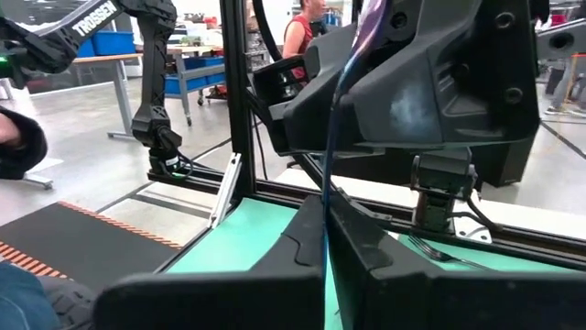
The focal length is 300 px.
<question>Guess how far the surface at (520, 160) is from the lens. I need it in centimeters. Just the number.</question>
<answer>239.3</answer>
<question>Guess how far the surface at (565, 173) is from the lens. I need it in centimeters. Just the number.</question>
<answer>258.9</answer>
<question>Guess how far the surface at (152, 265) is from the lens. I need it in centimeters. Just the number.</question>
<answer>155.8</answer>
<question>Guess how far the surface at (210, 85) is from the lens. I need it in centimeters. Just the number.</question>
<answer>402.3</answer>
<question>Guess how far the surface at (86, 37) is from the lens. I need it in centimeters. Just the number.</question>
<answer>54.4</answer>
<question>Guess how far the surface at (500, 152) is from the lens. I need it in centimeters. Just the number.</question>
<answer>232.4</answer>
